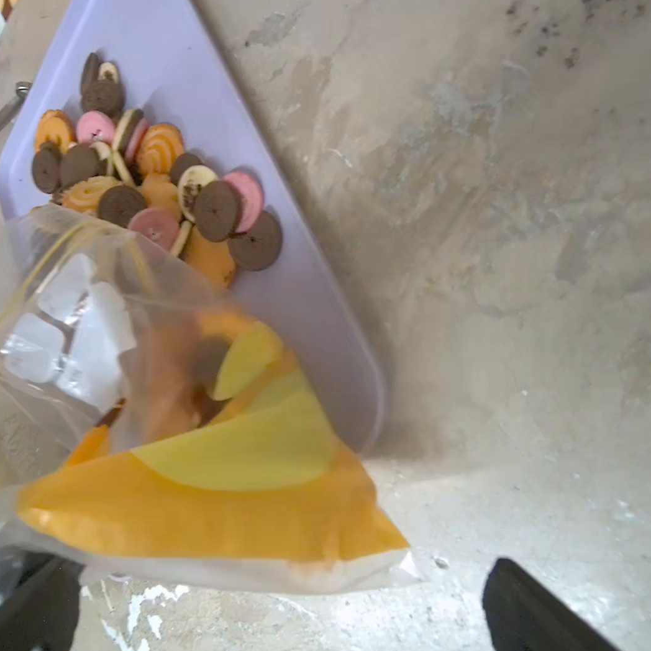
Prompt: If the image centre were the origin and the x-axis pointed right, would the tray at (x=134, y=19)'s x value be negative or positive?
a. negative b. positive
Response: a

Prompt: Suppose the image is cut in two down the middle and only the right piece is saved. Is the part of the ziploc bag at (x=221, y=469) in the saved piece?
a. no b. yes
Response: a

